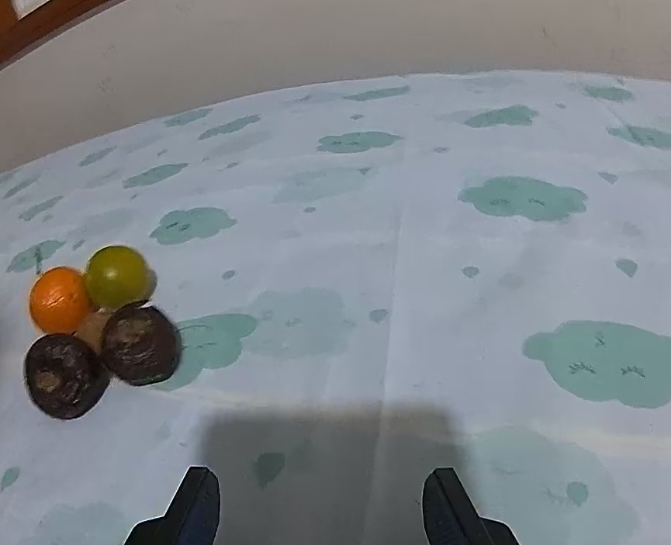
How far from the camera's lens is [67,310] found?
226 mm

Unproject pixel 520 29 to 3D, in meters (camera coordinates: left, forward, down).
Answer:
(-0.273, 0.615, -0.376)

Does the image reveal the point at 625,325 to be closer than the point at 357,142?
Yes

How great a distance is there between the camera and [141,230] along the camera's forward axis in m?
0.32

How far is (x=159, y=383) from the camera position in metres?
0.19

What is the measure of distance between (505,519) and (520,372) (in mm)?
57

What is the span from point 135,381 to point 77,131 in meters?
0.93

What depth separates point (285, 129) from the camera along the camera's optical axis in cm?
42.6

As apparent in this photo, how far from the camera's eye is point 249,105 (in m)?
0.53

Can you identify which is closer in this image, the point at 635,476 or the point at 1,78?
the point at 635,476

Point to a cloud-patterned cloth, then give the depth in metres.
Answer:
(555, 294), 0.188 metres

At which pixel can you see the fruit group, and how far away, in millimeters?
[60, 301], 224 millimeters

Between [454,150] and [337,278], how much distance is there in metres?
0.15

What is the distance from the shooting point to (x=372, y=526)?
124 mm

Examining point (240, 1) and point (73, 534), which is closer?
point (73, 534)

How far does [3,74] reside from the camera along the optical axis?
0.84 meters

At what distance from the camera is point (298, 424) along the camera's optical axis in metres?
0.16

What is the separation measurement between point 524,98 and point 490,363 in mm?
323

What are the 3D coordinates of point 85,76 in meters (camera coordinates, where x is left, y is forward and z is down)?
(0.491, 0.819, -0.420)
